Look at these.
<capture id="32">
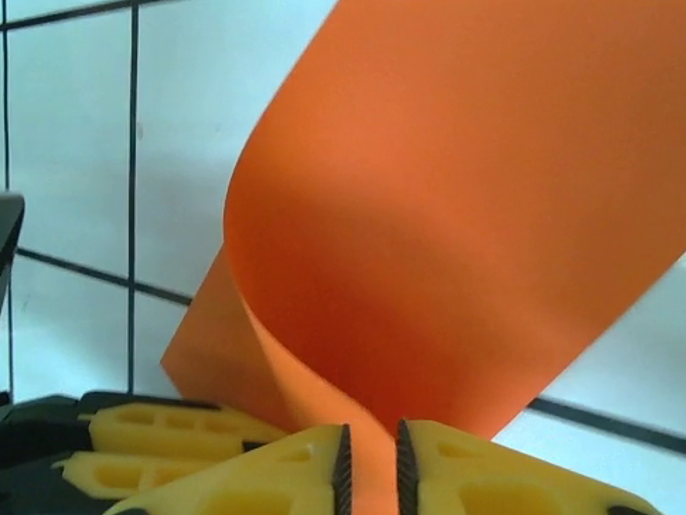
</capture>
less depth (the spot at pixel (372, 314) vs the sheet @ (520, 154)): sheet @ (520, 154)
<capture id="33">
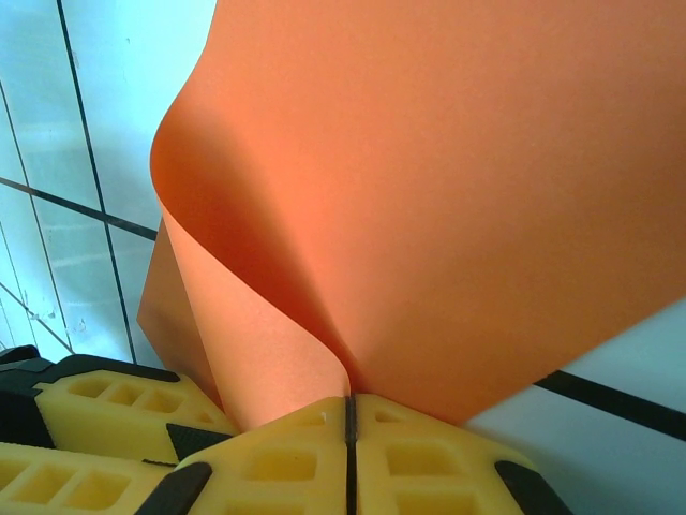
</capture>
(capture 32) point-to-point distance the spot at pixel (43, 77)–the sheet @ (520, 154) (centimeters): 20.8
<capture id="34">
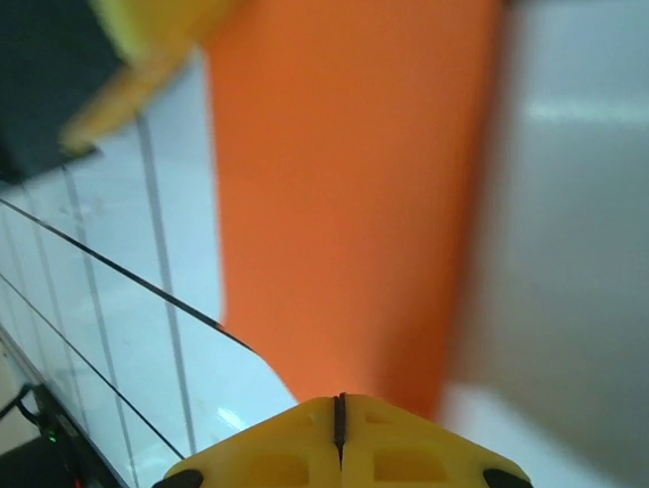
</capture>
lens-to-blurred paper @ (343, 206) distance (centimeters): 11.0
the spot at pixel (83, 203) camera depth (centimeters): 24.4
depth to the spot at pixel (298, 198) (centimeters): 12.1
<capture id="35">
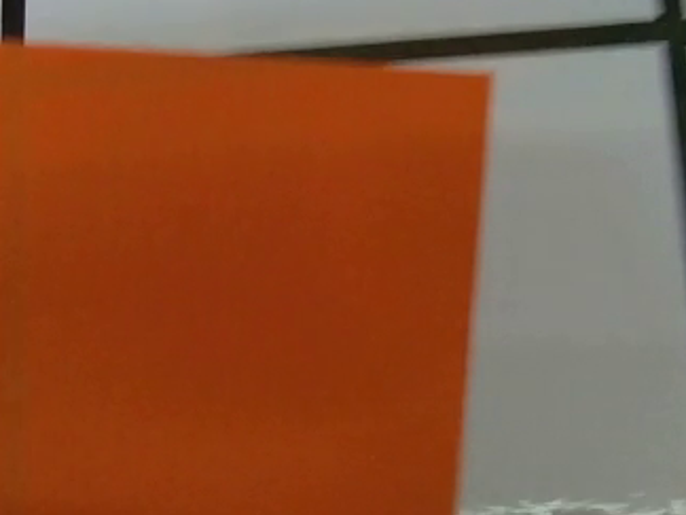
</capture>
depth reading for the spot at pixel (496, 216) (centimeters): 12.5
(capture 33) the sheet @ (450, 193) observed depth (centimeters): 6.6
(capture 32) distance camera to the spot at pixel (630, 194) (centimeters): 10.5
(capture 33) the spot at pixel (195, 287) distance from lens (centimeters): 11.3
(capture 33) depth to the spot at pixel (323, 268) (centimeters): 8.8
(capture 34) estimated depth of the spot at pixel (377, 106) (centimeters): 9.6
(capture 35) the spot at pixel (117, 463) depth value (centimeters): 11.7
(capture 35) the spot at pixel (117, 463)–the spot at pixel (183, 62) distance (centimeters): 6.2
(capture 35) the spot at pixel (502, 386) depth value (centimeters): 12.0
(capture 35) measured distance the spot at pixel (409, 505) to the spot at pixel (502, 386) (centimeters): 2.1
